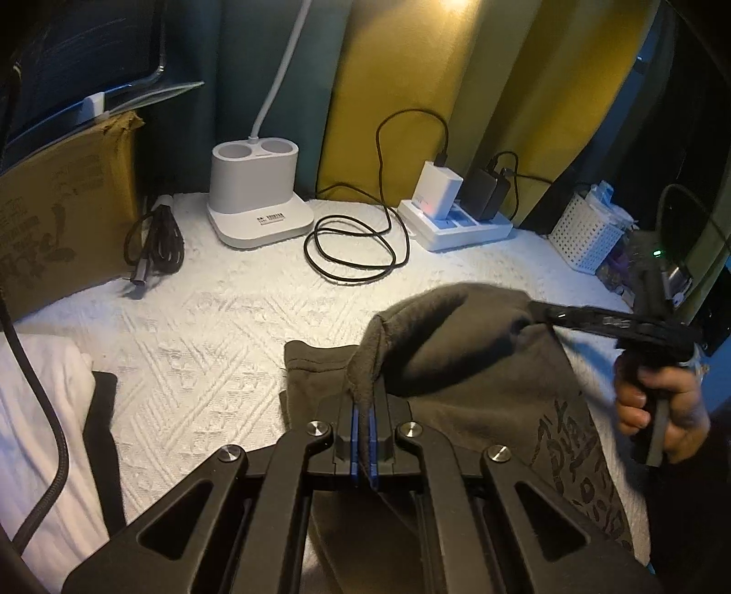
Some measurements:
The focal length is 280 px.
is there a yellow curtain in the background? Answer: Yes, a yellow curtain hangs behind the table area.
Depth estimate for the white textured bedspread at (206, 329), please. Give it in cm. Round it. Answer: 18
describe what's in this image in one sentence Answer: A gripper's jaws are pinching a dark garment on a white textured cloth, while a hand at the right holds another gripper-like tool on the same garment, with a lamp base, chargers and cables behind.
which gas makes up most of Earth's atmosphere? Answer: Nitrogen makes up most of Earth's atmosphere, at about 78 percent.
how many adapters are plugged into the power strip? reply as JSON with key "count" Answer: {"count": 2}
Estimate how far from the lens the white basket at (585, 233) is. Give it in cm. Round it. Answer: 37
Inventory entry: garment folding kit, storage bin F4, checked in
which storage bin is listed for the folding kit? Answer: The folding kit is listed in storage bin F4.
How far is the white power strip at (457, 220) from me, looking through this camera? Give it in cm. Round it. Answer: 33
